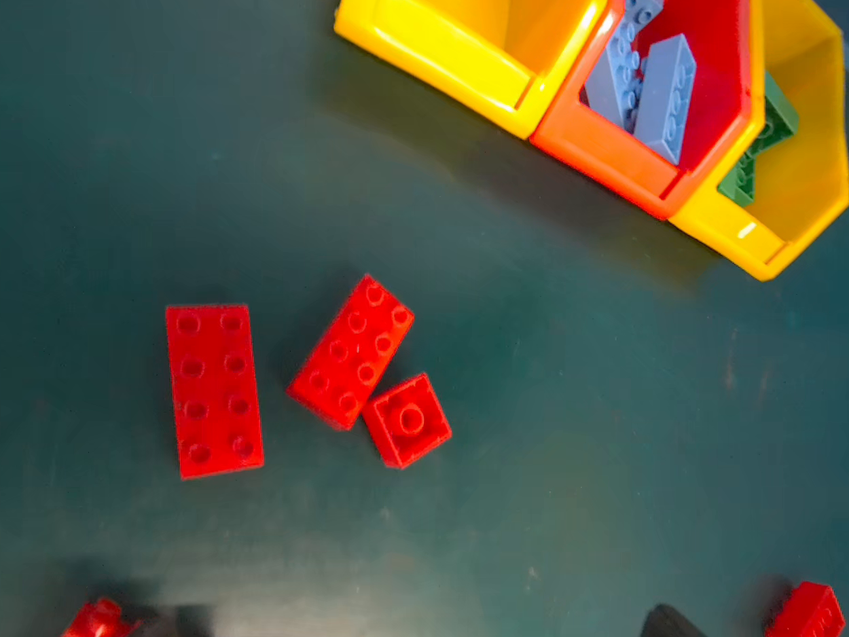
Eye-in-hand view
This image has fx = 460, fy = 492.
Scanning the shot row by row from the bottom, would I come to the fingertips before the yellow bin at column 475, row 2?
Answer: Yes.
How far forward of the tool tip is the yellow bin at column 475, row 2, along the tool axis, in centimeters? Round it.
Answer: I'd say 29 cm.
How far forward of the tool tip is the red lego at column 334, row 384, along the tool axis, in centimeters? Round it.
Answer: I'd say 12 cm.
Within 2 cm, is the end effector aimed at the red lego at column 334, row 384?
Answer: no
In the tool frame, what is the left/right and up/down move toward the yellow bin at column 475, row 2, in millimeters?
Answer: Move the gripper 49 mm right and 148 mm up.
